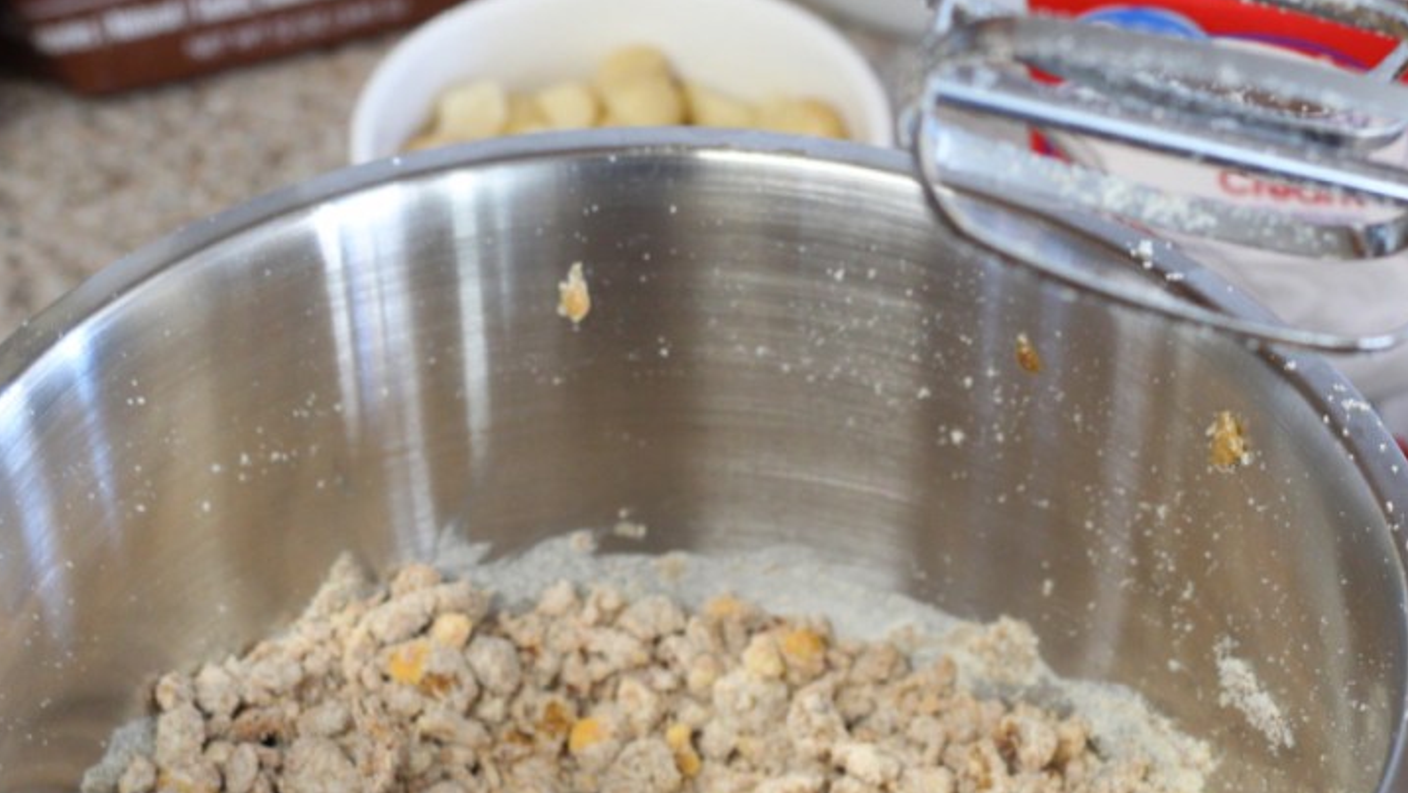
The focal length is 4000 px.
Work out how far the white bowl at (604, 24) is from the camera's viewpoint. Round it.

84 cm

